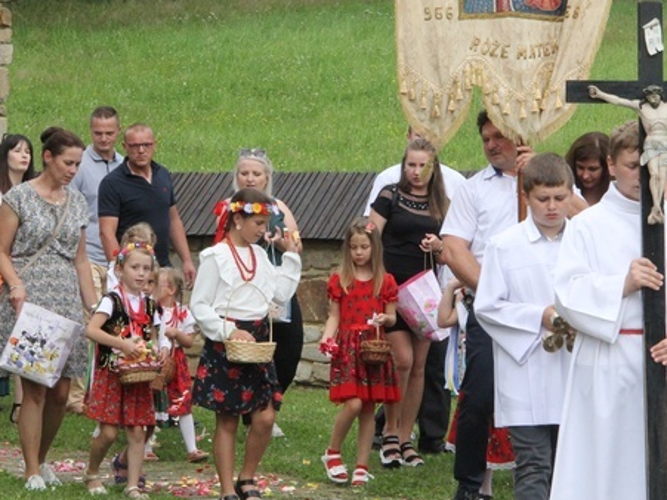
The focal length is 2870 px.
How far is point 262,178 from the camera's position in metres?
14.8

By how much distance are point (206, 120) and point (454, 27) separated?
69.7ft

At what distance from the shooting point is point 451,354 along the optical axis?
48.4 ft

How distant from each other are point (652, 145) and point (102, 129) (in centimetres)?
779

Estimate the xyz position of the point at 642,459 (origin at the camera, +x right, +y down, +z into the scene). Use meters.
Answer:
(1.03, 0.70, 9.62)

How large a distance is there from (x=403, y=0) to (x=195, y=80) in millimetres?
25446

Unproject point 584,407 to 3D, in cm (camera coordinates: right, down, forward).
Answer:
(85, 53, 972)

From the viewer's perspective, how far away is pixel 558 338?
411 inches

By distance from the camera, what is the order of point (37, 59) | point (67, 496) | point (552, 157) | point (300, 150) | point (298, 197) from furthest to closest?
point (37, 59) → point (300, 150) → point (298, 197) → point (67, 496) → point (552, 157)

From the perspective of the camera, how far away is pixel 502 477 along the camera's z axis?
47.6ft

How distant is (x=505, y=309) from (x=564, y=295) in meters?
1.37

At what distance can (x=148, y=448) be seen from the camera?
15468 millimetres

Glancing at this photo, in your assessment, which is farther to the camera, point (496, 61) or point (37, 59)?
point (37, 59)

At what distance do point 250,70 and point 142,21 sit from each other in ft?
29.0

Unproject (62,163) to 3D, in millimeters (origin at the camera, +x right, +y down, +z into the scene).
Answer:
(-1273, -407, 13453)

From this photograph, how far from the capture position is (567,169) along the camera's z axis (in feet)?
35.6

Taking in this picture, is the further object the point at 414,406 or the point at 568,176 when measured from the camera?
the point at 414,406

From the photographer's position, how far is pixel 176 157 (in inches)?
1208

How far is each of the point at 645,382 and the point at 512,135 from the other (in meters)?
4.10

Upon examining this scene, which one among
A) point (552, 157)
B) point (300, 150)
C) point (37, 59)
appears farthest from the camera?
point (37, 59)

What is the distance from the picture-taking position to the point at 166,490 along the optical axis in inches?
538

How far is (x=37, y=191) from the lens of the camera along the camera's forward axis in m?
13.6
